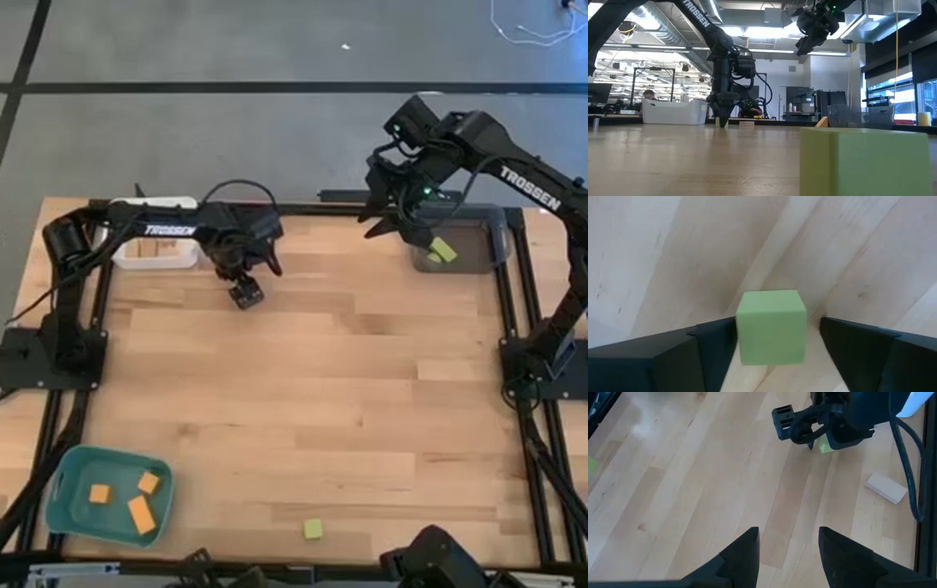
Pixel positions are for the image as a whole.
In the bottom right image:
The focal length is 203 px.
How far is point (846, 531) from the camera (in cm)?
33.9
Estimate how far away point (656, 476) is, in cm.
41.5
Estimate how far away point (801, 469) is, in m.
0.389
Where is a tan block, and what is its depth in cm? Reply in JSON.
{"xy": [887, 488], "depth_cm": 34.9}
